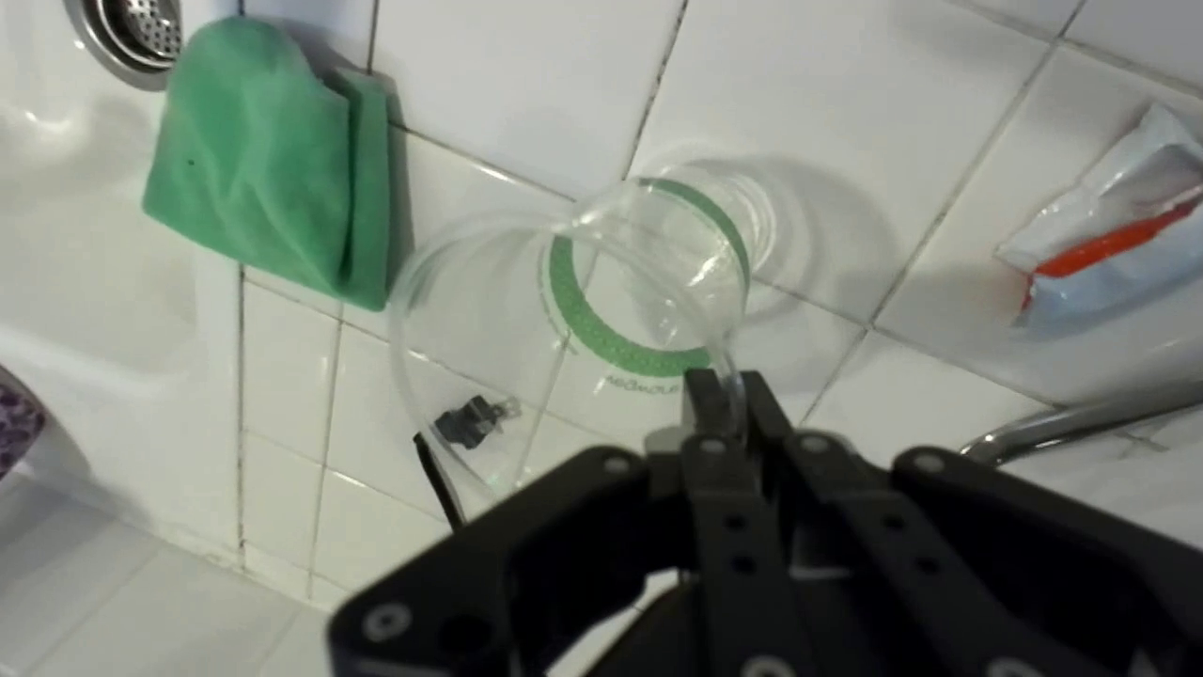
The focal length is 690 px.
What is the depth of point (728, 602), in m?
0.08
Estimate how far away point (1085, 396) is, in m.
0.26
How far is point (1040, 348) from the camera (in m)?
0.26
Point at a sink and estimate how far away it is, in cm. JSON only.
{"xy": [93, 283], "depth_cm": 38.0}
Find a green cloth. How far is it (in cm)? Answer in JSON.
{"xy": [263, 161], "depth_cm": 27.5}
